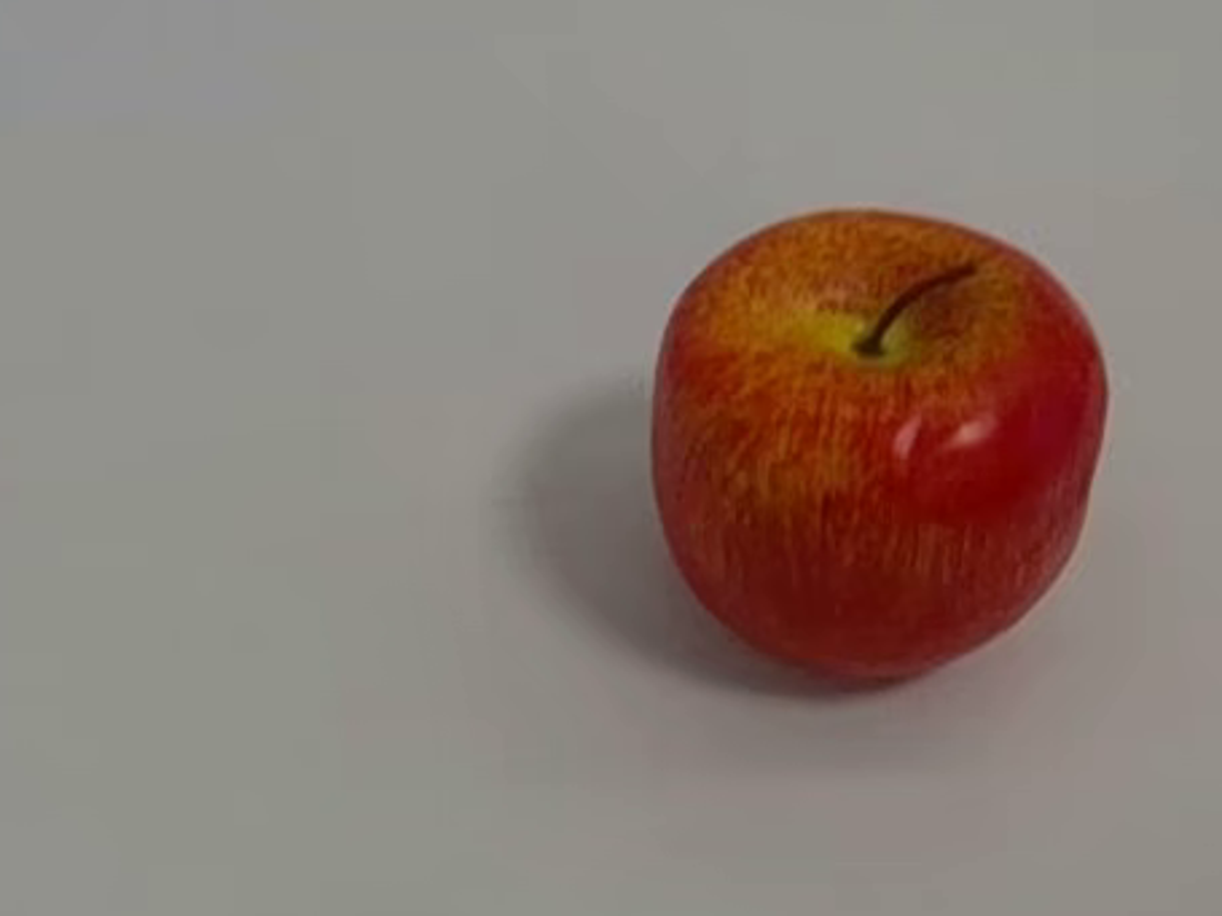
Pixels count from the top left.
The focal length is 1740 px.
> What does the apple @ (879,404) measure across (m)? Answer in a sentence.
From the image, the width of the apple @ (879,404) is estimated at 0.074 metres.
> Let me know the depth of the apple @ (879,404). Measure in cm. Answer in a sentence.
From the lens, the apple @ (879,404) is about 27.7 centimetres away.
